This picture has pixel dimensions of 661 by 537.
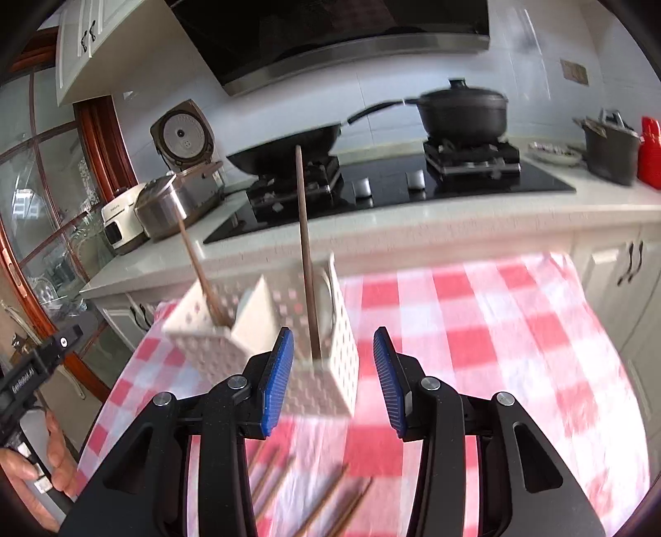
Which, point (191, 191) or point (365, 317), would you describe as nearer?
point (365, 317)

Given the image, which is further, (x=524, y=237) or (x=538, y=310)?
(x=524, y=237)

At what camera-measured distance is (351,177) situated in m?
0.625

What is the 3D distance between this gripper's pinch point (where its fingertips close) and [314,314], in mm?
88

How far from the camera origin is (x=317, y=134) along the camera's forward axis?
0.498 meters

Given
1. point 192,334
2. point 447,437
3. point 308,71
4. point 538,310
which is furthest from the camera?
point 308,71

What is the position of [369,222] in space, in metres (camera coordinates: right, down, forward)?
(0.056, -0.077, 0.379)

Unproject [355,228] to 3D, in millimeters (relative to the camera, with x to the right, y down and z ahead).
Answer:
(35, -66, 373)

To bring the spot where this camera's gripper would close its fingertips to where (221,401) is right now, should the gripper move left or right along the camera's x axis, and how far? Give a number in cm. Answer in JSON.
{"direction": "left", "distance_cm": 3.4}

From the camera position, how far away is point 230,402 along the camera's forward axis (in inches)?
2.55

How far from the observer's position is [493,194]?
0.366m

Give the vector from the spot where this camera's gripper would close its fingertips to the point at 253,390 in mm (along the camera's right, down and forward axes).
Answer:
(-27, 2, -55)

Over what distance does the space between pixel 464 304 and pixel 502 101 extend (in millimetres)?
457

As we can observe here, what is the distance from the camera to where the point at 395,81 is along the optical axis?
0.662 meters

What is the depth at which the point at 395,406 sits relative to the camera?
0.073 metres

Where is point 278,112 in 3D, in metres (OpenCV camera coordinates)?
(-0.194, -0.580, 0.777)

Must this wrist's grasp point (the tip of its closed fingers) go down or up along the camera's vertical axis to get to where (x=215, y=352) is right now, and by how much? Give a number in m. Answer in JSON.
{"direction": "down", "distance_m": 0.028}

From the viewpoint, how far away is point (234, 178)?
37.21 inches

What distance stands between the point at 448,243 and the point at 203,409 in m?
0.379

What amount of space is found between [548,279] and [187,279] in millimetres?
665

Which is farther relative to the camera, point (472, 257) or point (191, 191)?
point (191, 191)

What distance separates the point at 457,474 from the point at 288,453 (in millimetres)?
230

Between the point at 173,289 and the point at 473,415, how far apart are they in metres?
0.624

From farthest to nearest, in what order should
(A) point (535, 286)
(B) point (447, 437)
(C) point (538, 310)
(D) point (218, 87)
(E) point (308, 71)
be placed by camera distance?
(D) point (218, 87) → (E) point (308, 71) → (A) point (535, 286) → (C) point (538, 310) → (B) point (447, 437)

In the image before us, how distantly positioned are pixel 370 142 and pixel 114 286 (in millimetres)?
969

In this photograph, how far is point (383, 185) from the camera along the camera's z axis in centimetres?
50.4

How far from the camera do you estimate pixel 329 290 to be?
0.677 ft
